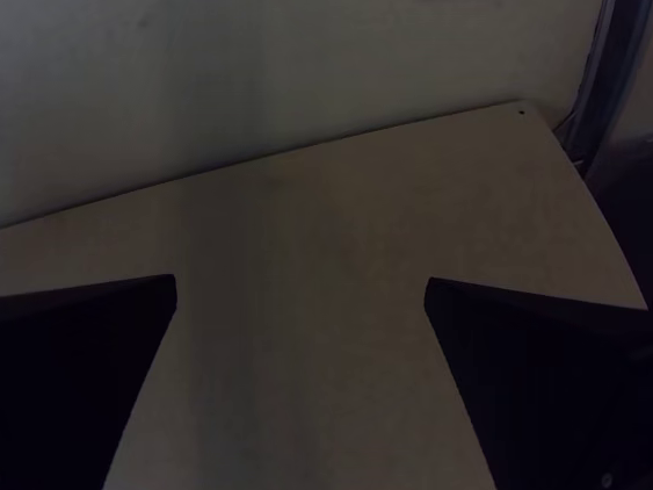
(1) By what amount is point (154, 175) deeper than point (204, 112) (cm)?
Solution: 6.0
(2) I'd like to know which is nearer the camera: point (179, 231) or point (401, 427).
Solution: point (401, 427)
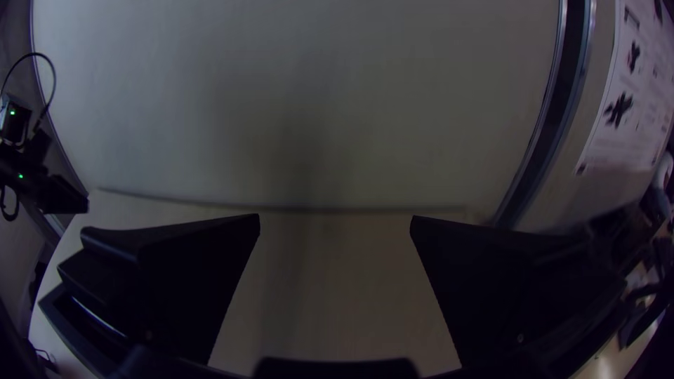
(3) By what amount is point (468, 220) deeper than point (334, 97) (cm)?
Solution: 8.6
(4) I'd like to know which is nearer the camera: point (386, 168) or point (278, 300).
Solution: point (278, 300)
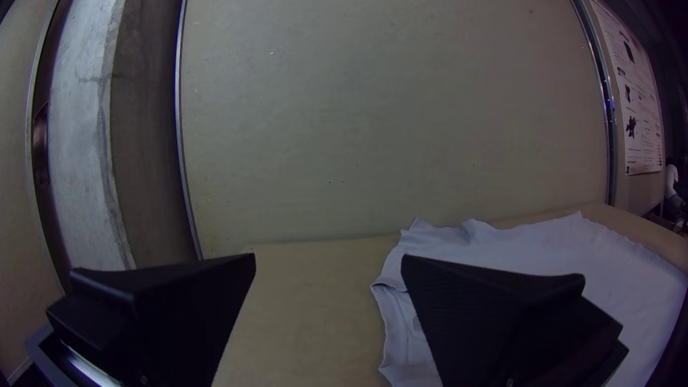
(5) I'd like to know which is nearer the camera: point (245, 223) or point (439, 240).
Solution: point (439, 240)
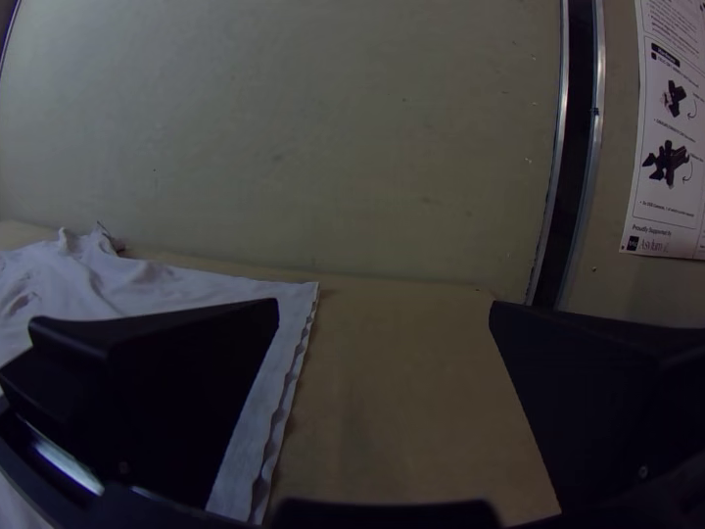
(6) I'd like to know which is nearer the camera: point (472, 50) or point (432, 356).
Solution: point (432, 356)
